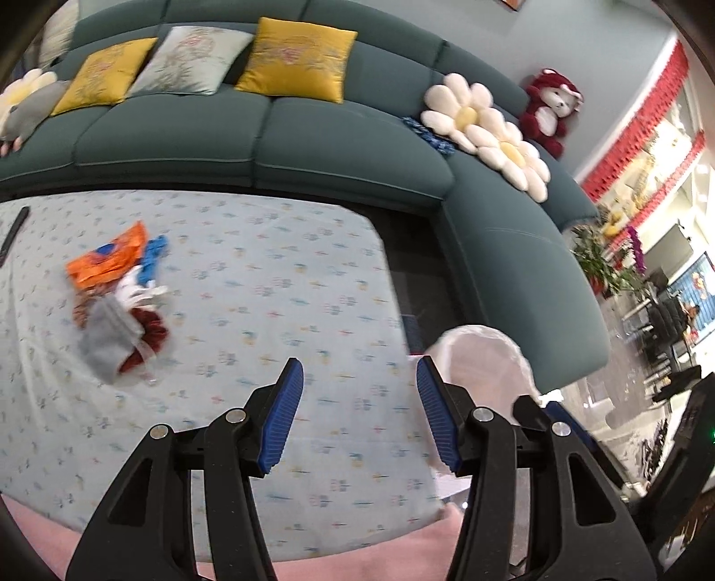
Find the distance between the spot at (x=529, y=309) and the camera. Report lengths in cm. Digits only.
63.4
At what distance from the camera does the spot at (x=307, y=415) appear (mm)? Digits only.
293
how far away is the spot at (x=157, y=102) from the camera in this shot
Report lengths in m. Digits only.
0.596
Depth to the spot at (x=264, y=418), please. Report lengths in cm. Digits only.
8.1
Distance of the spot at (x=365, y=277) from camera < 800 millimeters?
Yes.
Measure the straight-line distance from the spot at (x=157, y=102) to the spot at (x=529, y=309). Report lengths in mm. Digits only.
1363
